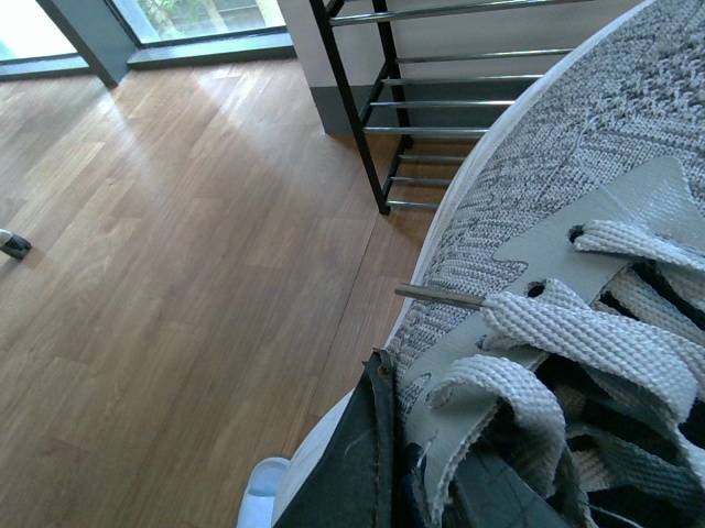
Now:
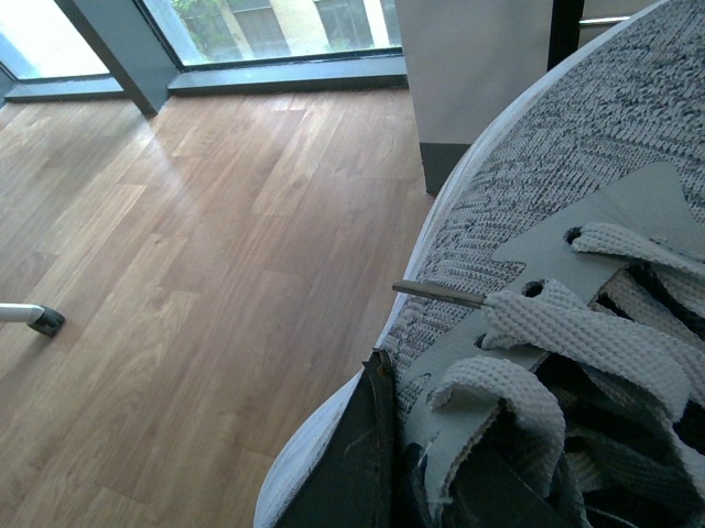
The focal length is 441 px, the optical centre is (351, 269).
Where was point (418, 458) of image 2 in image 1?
on the gripper
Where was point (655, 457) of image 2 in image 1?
on the gripper
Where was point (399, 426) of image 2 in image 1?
on the gripper
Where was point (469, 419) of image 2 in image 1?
on the gripper
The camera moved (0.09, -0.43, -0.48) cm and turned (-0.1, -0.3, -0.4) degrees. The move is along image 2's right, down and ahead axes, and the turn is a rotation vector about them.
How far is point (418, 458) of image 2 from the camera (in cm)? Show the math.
Match in image 1: it moves with the camera, so can't triangulate
Depth: about 6.7 cm
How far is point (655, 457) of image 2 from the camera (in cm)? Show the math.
Match in image 1: it moves with the camera, so can't triangulate
Depth: about 7.6 cm
